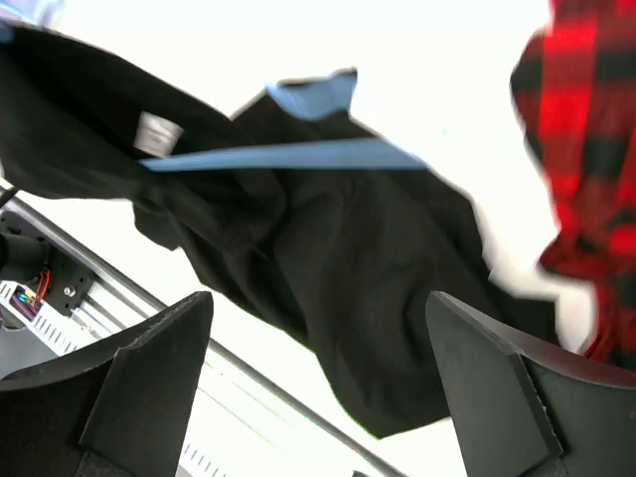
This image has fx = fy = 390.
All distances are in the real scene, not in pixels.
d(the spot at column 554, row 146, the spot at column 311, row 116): 26.0 centimetres
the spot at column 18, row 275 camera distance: 50.2 centimetres
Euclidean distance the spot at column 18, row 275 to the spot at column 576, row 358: 61.7 centimetres
